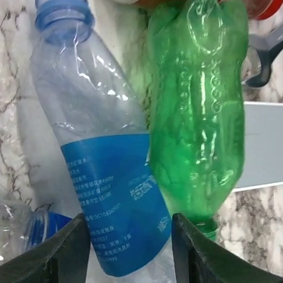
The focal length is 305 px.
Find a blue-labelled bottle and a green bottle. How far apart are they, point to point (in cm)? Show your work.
Blue-labelled bottle: pixel (113, 194), depth ~ 13.6 cm
Green bottle: pixel (198, 109), depth ~ 17.8 cm
Difference across the image ~ 6.6 cm
Depth difference = 17.8 - 13.6 = 4.2 cm
Total distance = sqrt(difference across the image**2 + depth difference**2) = sqrt(6.6**2 + 4.2**2) = 7.8 cm
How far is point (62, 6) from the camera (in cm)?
15.3
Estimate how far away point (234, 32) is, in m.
0.173
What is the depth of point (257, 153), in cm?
24.3
